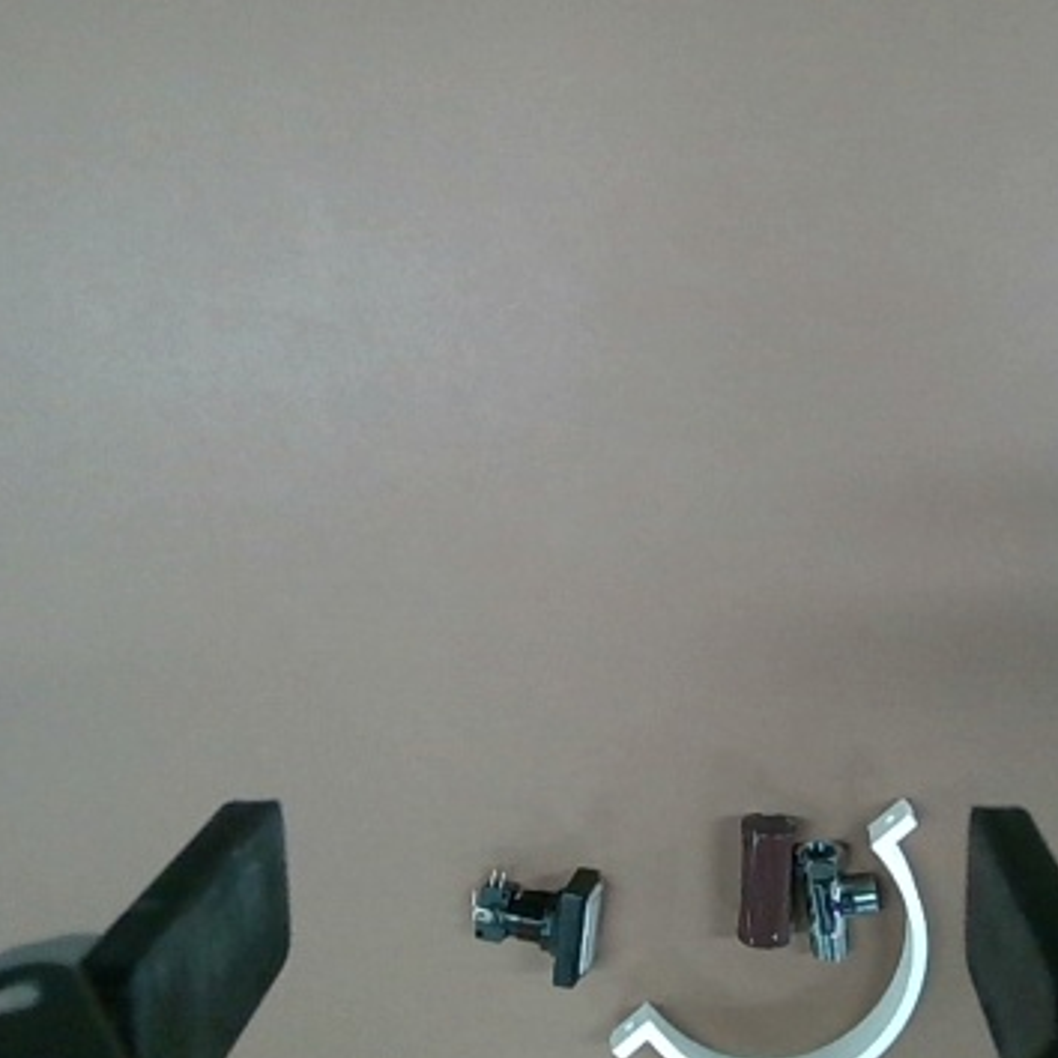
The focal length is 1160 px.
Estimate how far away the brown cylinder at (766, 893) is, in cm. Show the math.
True span ≈ 6.5 cm
Edge pixels: (765, 946), (770, 815)
Span in pixels = √((770 - 765)² + (946 - 815)²) = 131 px
Distance = focal length × true span / span in pixels = 1160 × 6.5 / 131 = 57.6 cm
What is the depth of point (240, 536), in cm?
60.4
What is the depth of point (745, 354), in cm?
60.2
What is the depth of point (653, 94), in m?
0.596
